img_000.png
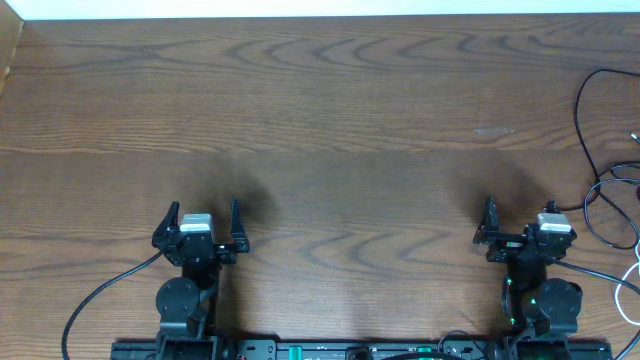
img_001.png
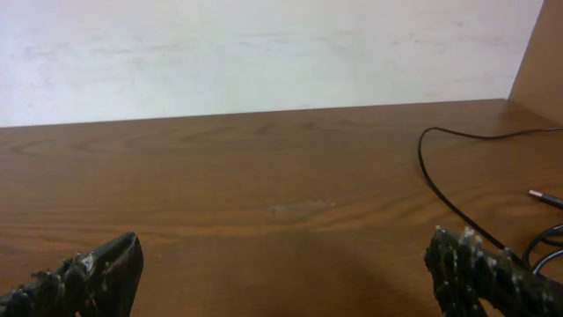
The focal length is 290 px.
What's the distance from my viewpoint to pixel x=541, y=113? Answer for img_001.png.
56.1 cm or so.

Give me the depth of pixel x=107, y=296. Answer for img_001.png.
About 8.0 cm.

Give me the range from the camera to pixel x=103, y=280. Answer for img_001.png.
It's roughly 7.5 cm from the lens.

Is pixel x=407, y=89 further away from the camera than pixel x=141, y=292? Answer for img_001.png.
yes

